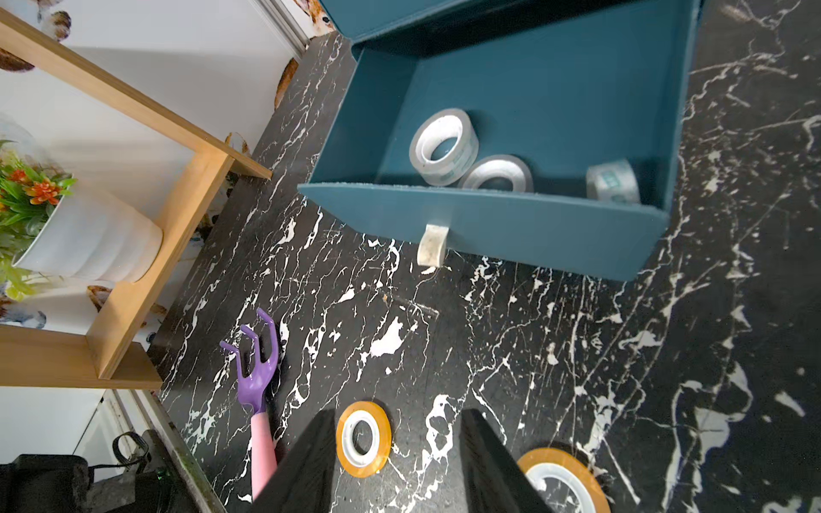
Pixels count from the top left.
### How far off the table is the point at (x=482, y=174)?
Approximately 8.3 cm.

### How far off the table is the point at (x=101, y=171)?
Approximately 15.8 cm.

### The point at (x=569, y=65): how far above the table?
Approximately 8.5 cm.

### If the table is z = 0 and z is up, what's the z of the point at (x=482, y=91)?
Approximately 8.6 cm.

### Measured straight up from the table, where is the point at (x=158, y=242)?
Approximately 8.0 cm.

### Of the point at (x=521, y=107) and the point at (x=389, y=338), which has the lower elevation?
The point at (x=389, y=338).

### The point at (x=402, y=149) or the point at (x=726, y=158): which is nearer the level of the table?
The point at (x=726, y=158).

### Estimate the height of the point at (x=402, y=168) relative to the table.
Approximately 7.9 cm.

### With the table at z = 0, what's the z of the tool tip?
Approximately 14.6 cm.

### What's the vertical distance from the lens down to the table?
Approximately 24.1 cm.

